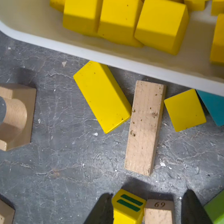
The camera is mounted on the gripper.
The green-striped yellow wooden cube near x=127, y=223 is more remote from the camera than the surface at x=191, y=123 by twenty-eight millimetres.
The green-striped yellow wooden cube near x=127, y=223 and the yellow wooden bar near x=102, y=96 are one hundred one millimetres apart.
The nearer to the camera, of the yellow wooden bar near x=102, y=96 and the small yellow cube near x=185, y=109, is the small yellow cube.
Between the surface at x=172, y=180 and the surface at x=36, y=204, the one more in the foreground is the surface at x=172, y=180.
